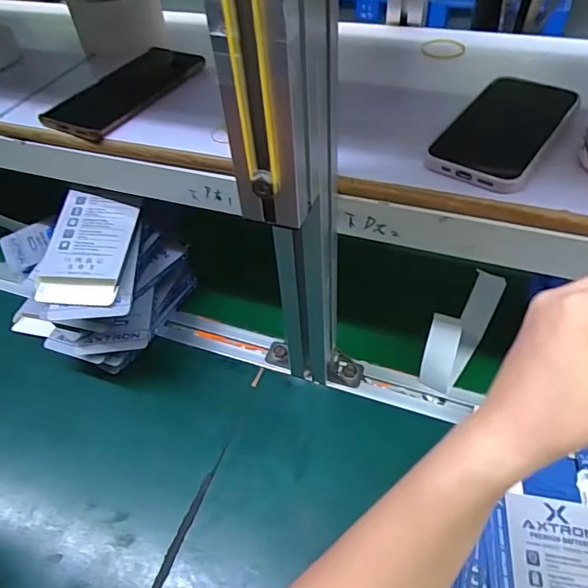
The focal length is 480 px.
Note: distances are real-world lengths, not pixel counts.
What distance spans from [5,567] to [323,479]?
11.51 inches

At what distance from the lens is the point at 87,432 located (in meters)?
0.508

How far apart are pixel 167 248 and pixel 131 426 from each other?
193 millimetres

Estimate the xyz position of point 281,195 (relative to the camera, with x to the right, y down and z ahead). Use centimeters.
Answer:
(-0.8, -5.8, 28.3)

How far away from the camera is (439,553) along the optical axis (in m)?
0.268

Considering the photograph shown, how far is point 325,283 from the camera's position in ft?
1.318

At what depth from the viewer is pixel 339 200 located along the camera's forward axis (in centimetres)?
37.7

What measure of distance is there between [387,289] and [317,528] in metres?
0.256

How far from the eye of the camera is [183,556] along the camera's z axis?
0.412m

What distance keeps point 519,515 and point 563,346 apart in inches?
8.25

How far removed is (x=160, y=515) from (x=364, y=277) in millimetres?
312

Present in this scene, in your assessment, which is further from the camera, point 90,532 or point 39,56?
point 39,56

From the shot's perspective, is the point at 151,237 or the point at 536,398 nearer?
the point at 536,398

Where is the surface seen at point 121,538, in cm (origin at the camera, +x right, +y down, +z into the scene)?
(-15.3, 21.6, 42.6)

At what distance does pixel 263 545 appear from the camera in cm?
41.5

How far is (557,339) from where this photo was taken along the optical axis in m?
0.240

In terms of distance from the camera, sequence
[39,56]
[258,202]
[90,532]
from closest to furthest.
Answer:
[258,202]
[90,532]
[39,56]

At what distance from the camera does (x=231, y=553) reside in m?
0.411

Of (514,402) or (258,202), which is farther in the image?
(258,202)

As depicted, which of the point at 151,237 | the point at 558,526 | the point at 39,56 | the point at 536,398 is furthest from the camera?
the point at 39,56

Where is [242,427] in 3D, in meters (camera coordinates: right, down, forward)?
(-0.053, 0.136, 0.490)

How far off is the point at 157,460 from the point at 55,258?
0.218 metres

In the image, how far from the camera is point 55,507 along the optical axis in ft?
1.456
